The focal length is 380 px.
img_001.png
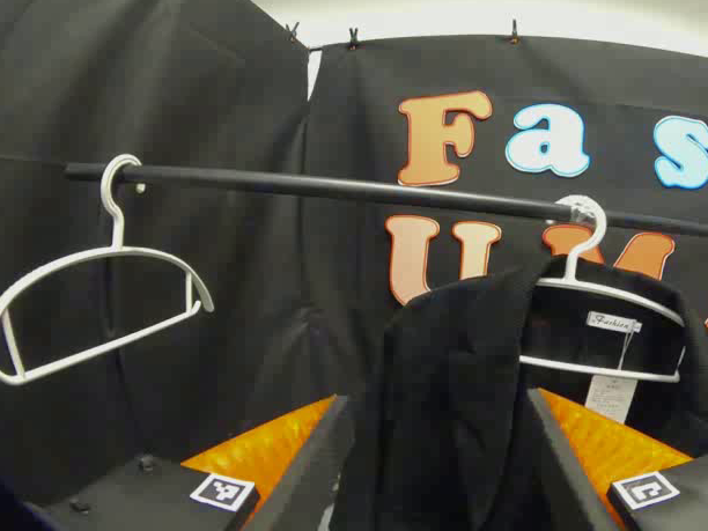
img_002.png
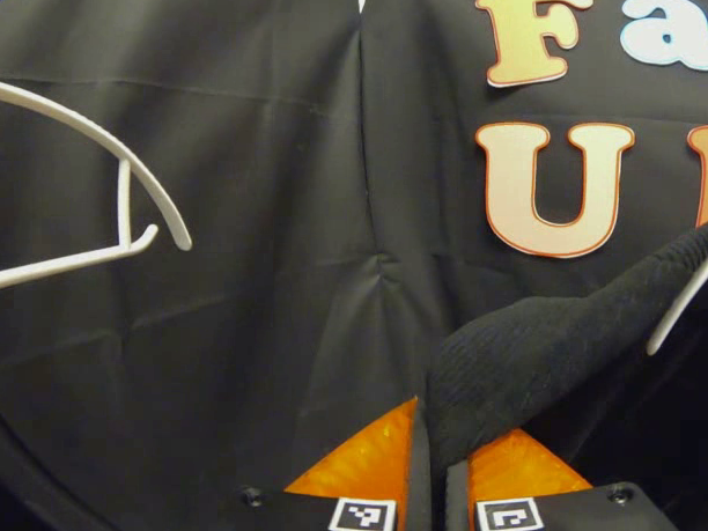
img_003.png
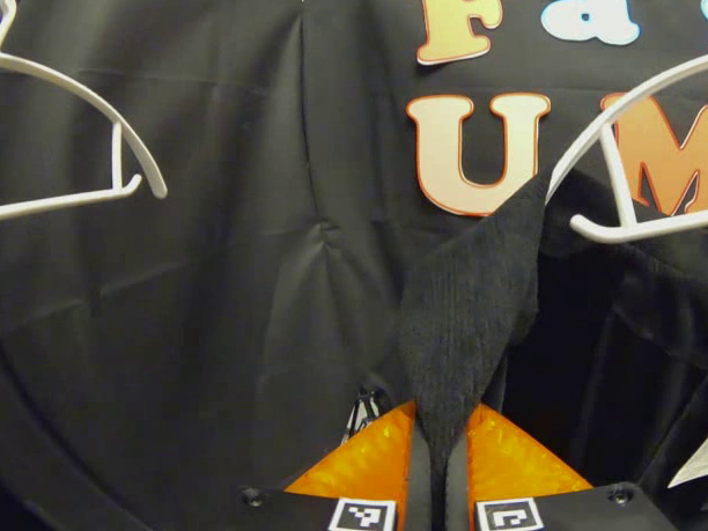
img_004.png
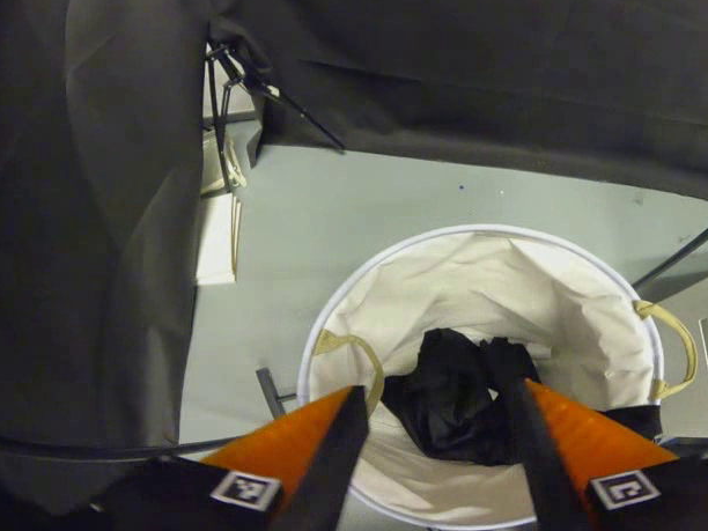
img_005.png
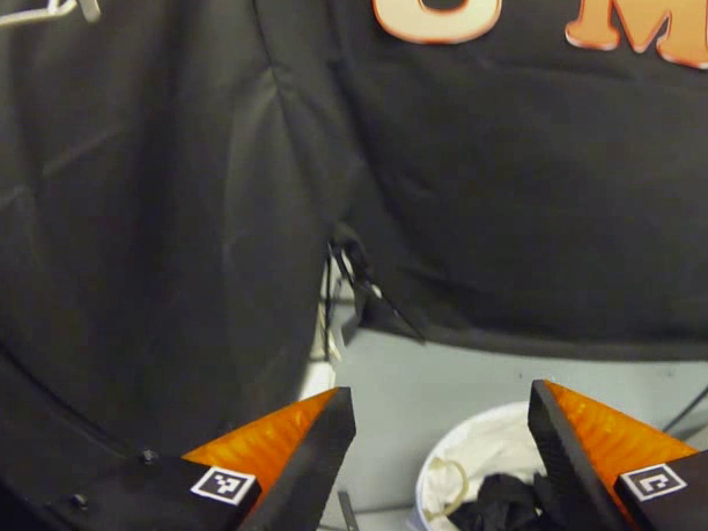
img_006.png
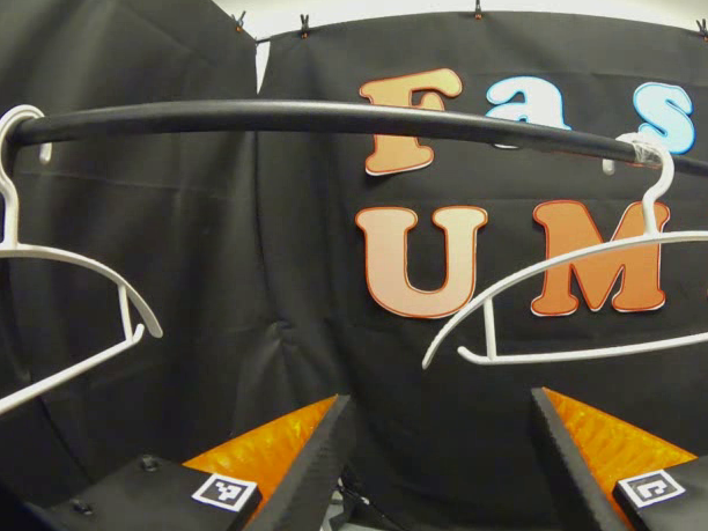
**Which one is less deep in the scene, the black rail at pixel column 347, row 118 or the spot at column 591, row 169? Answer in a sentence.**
It looks like the black rail at pixel column 347, row 118 is nearer.

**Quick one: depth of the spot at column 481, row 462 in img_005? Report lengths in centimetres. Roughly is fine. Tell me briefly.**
60 centimetres.

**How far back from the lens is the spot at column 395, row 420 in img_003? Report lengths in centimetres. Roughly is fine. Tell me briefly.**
12 centimetres.

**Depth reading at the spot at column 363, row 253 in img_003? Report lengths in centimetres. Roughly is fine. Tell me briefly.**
Estimated at 107 centimetres.

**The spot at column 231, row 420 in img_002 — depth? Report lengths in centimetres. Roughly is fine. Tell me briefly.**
66 centimetres, roughly.

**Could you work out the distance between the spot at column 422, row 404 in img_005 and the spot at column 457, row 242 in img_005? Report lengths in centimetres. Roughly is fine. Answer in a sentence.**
I get 60 centimetres.

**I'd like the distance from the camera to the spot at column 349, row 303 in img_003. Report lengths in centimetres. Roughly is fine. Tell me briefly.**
About 111 centimetres from the camera.

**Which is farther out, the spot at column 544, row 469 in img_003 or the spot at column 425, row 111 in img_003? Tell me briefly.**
The spot at column 425, row 111 in img_003.

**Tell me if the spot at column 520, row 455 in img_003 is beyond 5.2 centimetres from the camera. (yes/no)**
Yes

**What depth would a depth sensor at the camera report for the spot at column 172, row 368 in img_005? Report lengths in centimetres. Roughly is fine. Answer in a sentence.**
It's about 71 centimetres away.

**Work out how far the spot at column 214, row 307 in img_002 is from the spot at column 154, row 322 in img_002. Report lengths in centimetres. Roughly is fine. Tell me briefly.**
Roughly 13 centimetres in a straight line.

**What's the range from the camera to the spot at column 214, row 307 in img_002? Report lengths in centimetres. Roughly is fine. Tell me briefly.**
Roughly 63 centimetres.

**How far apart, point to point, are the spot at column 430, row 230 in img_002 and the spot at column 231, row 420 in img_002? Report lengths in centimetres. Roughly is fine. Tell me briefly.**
Roughly 70 centimetres.

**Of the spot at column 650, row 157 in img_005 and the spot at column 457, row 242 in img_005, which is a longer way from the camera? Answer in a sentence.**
The spot at column 457, row 242 in img_005 is further.

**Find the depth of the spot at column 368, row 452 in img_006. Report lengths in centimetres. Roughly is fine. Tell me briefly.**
Somewhere near 112 centimetres.

